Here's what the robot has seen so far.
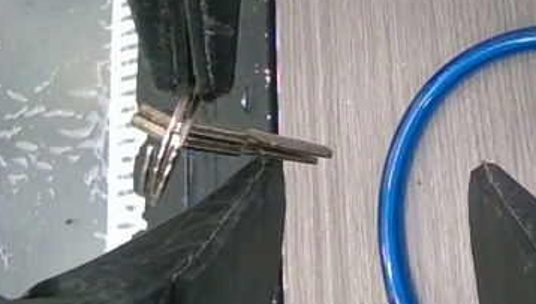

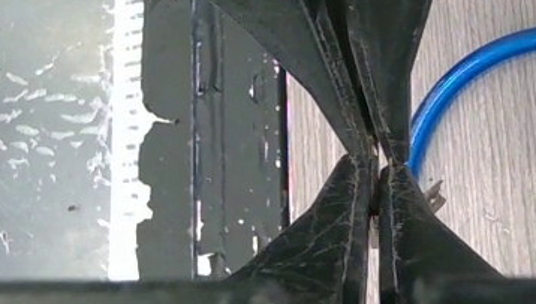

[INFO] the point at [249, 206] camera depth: 39.7 cm
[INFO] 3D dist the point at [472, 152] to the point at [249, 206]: 13.9 cm
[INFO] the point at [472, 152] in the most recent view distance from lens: 32.7 cm
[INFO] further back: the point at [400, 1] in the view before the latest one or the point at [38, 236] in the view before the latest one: The point at [38, 236] in the view before the latest one
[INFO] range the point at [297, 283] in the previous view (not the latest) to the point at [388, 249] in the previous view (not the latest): 6.3 cm
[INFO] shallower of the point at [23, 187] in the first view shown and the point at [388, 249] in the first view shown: The point at [388, 249] in the first view shown
